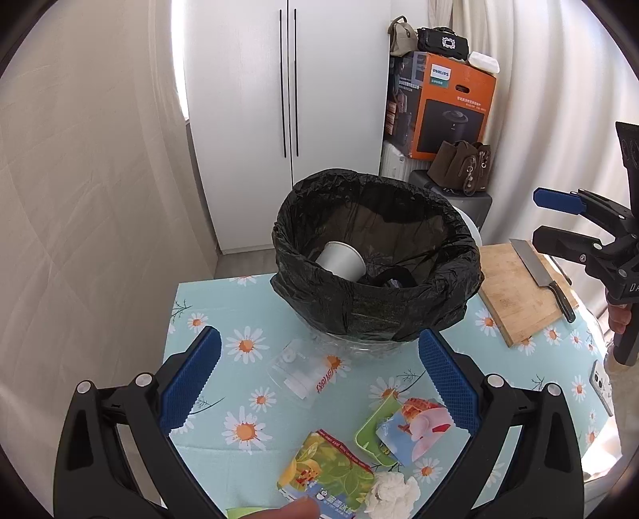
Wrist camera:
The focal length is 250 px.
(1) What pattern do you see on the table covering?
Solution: It has white daisies with orange centres on a light blue background.
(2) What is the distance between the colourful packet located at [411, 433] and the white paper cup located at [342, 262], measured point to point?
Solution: roughly 10.3 inches
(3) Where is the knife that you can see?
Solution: The knife is lying on the cutting board.
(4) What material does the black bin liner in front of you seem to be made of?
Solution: Plastic
